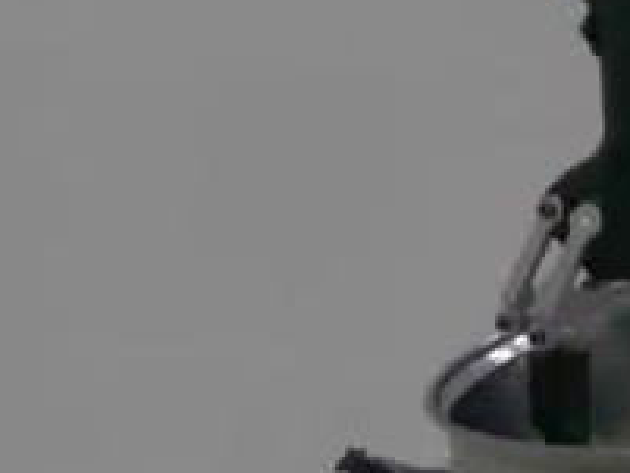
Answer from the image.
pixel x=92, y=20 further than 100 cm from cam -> No.
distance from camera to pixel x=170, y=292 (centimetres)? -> 66.7 cm.
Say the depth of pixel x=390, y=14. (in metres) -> 0.695 m.
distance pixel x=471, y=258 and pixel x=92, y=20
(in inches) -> 11.6 in.
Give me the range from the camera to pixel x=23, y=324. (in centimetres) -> 64.5 cm.
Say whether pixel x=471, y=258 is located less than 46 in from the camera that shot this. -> Yes.
